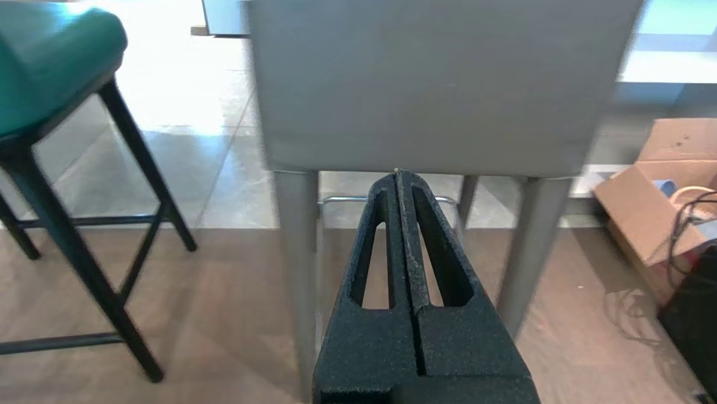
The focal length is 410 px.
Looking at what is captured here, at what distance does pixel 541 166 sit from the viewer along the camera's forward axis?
467 mm

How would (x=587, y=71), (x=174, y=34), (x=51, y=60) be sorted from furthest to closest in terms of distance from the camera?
(x=174, y=34)
(x=51, y=60)
(x=587, y=71)

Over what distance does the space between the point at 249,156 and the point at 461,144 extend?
1.13 m

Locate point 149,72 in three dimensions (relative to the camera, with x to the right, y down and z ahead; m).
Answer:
(-1.035, -0.638, 2.027)

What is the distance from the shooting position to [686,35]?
1.18m

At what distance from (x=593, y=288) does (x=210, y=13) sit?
2.41 metres

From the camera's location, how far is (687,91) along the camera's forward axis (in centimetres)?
127.7

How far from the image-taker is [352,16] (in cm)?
36.7

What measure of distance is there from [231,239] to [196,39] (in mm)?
1763

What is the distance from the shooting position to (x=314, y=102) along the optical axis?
42.0 centimetres

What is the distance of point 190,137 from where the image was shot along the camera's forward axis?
155.7cm

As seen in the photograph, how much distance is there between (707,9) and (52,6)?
1594 mm

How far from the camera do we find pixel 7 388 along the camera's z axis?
0.81 m

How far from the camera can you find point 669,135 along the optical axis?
1.03m

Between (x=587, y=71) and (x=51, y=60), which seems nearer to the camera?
(x=587, y=71)

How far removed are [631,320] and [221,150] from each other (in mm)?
1339

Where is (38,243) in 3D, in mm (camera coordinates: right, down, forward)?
(-860, 110, 1103)

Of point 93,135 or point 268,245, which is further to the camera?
point 93,135

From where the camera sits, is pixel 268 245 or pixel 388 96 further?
pixel 268 245

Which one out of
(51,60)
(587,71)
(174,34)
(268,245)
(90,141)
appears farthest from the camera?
(174,34)

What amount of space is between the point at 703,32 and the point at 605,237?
68.2 centimetres

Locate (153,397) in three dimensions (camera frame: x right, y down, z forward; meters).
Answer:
(-0.399, 0.382, 0.800)

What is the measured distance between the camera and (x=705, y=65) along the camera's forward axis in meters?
1.00
